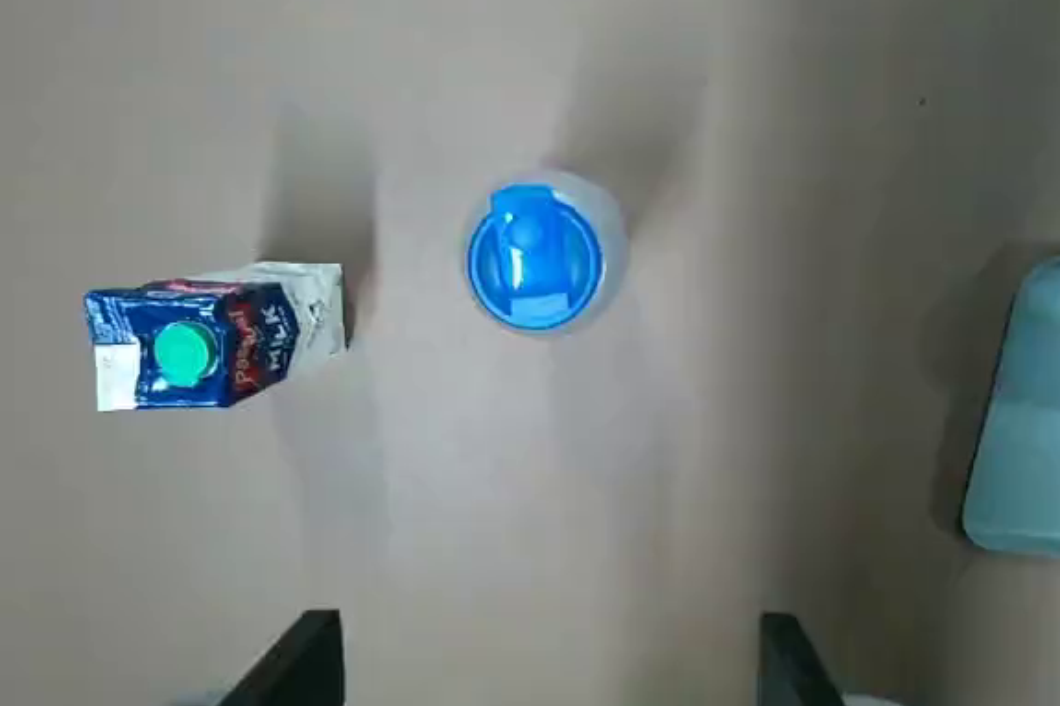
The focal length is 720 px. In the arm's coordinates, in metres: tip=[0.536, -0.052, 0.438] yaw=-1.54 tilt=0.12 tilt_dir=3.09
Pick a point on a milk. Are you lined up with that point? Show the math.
Milk: pixel (211, 338)
Where the gripper would land: (597, 323)
Offset right in the picture ≈ -0.218 m
Offset up in the picture ≈ 0.019 m (measured parallel to the ground, though from here the point appears below the landing spot)
Picture right, in the arm's axes = (cos(yaw), sin(yaw)) = (cos(-1.54), sin(-1.54)) = (0.031, -1.000)
Picture up, in the arm's axes = (-sin(yaw), cos(yaw)) = (1.000, 0.031)
Move = offset right × picture right + offset up × picture up = -0.218 × (0.031, -1.000) + 0.019 × (1.000, 0.031) = (0.012, 0.219) m
Goal = tip + move = (0.536, -0.052) + (0.012, 0.219) = (0.548, 0.167) m
Distance to move = √(0.012² + 0.219²) = 0.219 m
Lined up (within 0.02 m)? 0.219 ≥ 0.02, so no
